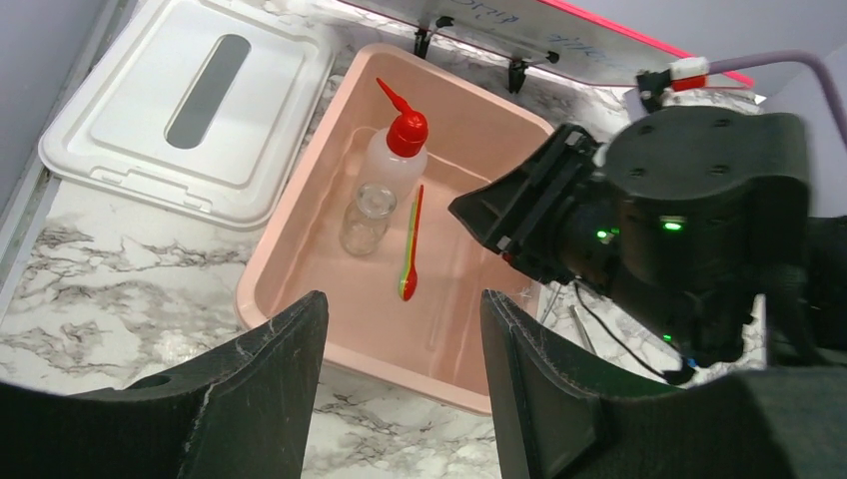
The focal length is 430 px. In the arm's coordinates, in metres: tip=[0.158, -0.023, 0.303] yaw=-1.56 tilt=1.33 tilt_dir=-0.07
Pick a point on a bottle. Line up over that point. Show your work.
Bottle: at (396, 157)
Where the gripper would land: (340, 368)
Gap right in the picture ~ 0.039 m
Gap up in the picture ~ 0.196 m
Picture right, in the arm's axes = (cos(yaw), sin(yaw)) = (cos(-1.56), sin(-1.56)) = (0.011, -1.000)
Picture up, in the arm's axes = (-sin(yaw), cos(yaw)) = (1.000, 0.011)
Move = gap right * picture right + gap up * picture up = 0.039 * (0.011, -1.000) + 0.196 * (1.000, 0.011) = (0.196, -0.037) m
Target = tip + move = (0.158, -0.023) + (0.196, -0.037) = (0.354, -0.060) m
Distance to move = sqrt(0.196**2 + (-0.037)**2) = 0.199 m
Lined up before moving (within 0.02 m)? 0.199 >= 0.02, so no
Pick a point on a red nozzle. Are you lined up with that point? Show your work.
Red nozzle: at (410, 129)
Where the gripper would land: (340, 368)
Gap right in the picture ~ 0.042 m
Gap up in the picture ~ 0.203 m
Picture right, in the arm's axes = (cos(yaw), sin(yaw)) = (cos(-1.56), sin(-1.56)) = (0.011, -1.000)
Picture up, in the arm's axes = (-sin(yaw), cos(yaw)) = (1.000, 0.011)
Move = gap right * picture right + gap up * picture up = 0.042 * (0.011, -1.000) + 0.203 * (1.000, 0.011) = (0.203, -0.040) m
Target = tip + move = (0.158, -0.023) + (0.203, -0.040) = (0.361, -0.063) m
Distance to move = sqrt(0.203**2 + (-0.040)**2) = 0.207 m
Lined up (within 0.02 m)? 0.207 >= 0.02, so no
